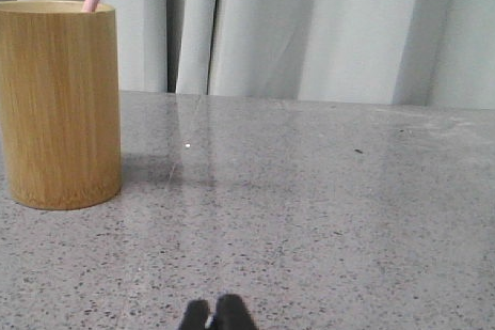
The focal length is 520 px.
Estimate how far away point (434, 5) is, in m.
0.640
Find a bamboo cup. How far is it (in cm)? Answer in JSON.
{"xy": [51, 50], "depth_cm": 31.4}
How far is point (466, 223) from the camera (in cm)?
36.8
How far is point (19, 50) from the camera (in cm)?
31.3
